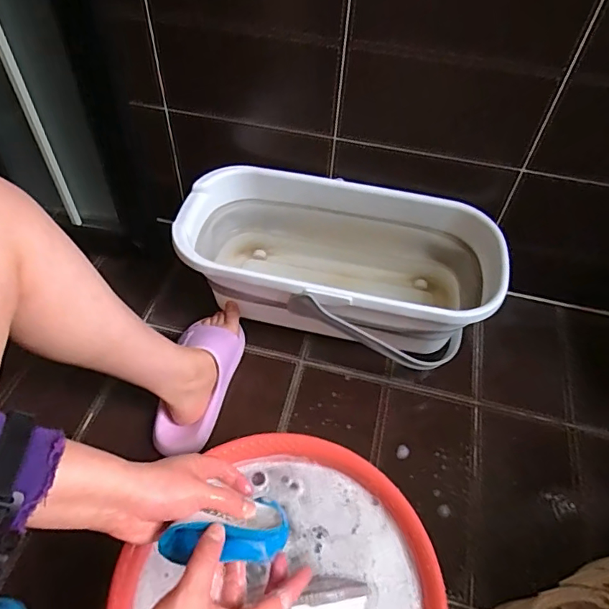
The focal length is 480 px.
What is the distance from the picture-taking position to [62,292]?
499 mm

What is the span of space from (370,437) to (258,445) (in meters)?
0.213

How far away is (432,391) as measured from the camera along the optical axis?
32.85 inches

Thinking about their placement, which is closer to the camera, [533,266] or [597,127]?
[597,127]

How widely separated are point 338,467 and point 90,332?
35.4 centimetres

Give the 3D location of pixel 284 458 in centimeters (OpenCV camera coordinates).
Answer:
(-2.7, 20.5, 64.4)

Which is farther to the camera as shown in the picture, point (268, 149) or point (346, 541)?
point (268, 149)

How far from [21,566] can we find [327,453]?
496 mm

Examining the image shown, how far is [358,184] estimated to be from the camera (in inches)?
33.38

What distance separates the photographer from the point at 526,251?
2.857ft

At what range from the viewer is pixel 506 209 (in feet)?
2.679

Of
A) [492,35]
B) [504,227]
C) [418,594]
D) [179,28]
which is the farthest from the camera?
[504,227]

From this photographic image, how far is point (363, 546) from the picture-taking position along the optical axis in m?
0.585

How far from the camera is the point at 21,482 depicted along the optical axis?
1.095ft

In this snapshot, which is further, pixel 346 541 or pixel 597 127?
pixel 597 127

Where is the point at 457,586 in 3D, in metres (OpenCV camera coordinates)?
(0.205, 0.378, 0.657)

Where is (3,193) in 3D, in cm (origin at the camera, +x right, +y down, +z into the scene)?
(-29.4, -10.9, 46.3)

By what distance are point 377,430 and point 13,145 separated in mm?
1109

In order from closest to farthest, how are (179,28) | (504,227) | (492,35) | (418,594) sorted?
(418,594) → (492,35) → (179,28) → (504,227)

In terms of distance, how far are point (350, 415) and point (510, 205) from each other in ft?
1.430

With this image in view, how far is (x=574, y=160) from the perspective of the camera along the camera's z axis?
747mm

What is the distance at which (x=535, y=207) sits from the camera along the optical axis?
80.7 centimetres

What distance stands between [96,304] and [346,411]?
1.415 ft
